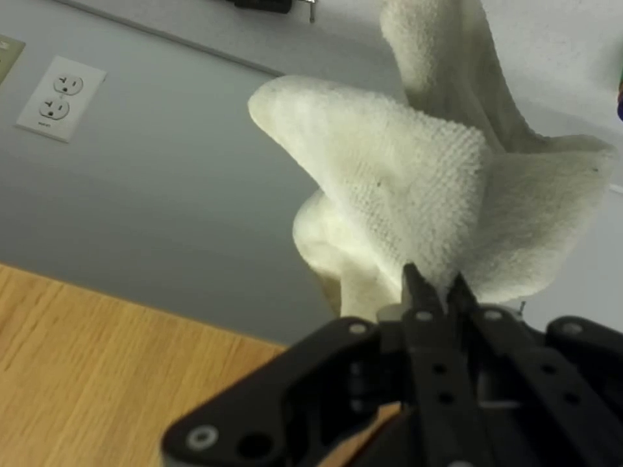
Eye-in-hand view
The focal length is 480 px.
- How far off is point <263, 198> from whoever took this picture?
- 0.634 m
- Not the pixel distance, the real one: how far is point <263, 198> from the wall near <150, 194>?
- 0.142 m
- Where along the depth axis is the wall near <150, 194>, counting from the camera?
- 0.618 m
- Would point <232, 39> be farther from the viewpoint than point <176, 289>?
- yes
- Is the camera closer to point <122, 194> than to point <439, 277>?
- no
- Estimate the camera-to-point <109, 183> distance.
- 0.616 m
